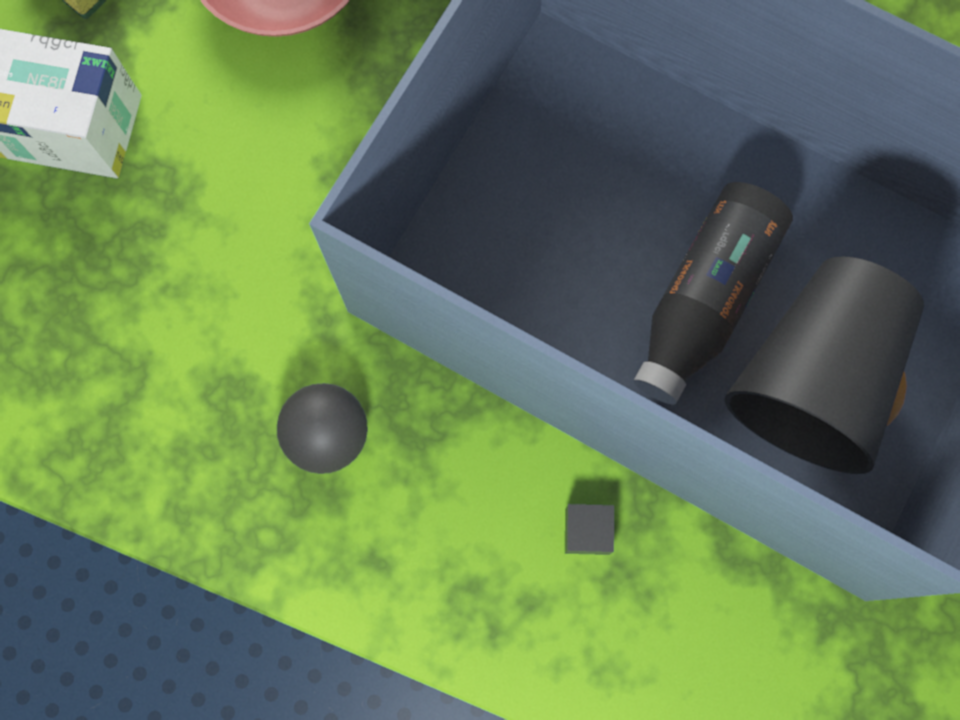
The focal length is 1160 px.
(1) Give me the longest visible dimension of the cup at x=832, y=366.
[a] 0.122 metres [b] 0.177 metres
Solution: [a] 0.122 metres
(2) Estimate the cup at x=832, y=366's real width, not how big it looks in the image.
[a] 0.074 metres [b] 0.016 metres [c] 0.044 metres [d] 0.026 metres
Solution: [a] 0.074 metres
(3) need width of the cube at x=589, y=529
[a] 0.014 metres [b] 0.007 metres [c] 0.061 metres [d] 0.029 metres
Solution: [d] 0.029 metres
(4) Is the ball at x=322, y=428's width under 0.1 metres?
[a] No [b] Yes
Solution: [b] Yes
